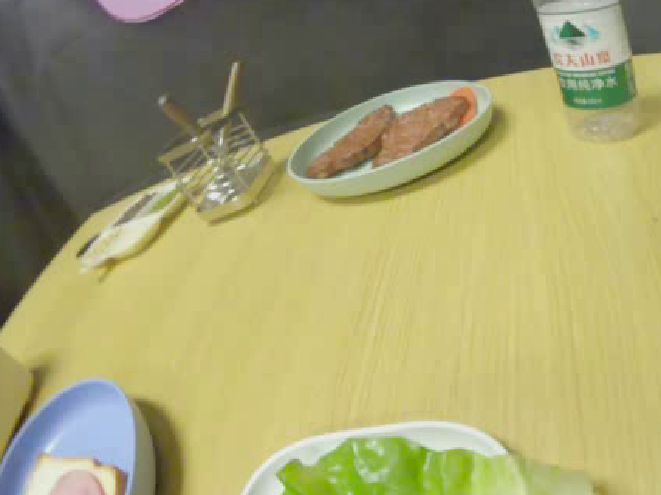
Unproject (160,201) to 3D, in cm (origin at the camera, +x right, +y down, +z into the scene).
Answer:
(-24.1, -7.8, 68.0)

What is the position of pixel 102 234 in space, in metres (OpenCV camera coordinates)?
(-0.346, -0.036, 0.709)

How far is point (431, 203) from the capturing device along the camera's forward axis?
0.377 metres

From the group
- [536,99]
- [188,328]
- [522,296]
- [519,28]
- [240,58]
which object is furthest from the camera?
[240,58]

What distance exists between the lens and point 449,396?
0.754 ft

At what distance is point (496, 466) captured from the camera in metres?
0.167

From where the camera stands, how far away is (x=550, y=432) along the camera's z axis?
0.187 metres

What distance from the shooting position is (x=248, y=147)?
54.0 centimetres

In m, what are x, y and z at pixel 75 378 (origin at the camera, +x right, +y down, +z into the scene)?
(-0.277, 0.133, 0.465)

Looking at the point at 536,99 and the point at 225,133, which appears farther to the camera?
the point at 225,133

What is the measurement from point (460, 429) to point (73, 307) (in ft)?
1.929

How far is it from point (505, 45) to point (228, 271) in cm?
50.4

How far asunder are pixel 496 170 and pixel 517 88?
19.0 cm

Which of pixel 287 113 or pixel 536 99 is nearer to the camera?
pixel 536 99

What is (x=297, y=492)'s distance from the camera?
0.198 metres

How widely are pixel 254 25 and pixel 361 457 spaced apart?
73.6 centimetres

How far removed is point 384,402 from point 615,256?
15.7 cm

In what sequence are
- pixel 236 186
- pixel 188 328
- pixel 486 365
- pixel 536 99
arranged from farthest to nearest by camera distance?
pixel 236 186 > pixel 536 99 > pixel 188 328 > pixel 486 365

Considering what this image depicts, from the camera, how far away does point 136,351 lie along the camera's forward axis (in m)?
0.427

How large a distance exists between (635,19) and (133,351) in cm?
69.9

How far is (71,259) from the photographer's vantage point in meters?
0.804

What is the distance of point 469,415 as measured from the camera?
0.216m
